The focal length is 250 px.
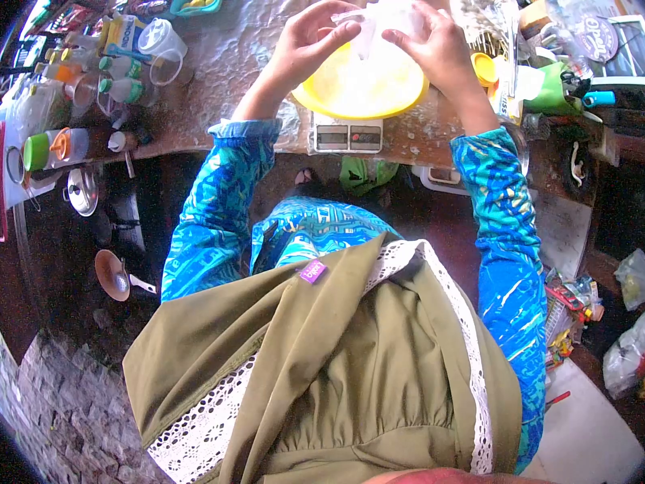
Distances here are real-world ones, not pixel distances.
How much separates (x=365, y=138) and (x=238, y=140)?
0.35 metres

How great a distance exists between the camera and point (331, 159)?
1.18 m

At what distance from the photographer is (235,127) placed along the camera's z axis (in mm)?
239

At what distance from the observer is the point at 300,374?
0.14 metres

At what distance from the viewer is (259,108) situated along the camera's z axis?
0.24m

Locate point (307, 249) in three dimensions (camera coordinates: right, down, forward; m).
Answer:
(-0.017, 0.009, 0.278)

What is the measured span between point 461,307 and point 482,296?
0.10 metres

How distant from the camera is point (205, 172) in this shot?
0.882ft

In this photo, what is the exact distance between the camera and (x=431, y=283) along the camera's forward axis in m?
0.22

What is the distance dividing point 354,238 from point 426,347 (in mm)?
187

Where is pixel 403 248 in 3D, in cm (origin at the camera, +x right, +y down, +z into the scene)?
(8.2, 0.7, 24.5)

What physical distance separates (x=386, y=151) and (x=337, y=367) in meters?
0.51

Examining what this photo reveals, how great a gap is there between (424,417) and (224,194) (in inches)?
11.75

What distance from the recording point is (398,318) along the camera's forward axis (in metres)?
0.18

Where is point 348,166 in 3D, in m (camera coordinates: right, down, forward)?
(0.108, -0.323, 1.028)

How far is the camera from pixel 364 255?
0.22 m

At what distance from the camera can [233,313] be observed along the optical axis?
0.584 feet
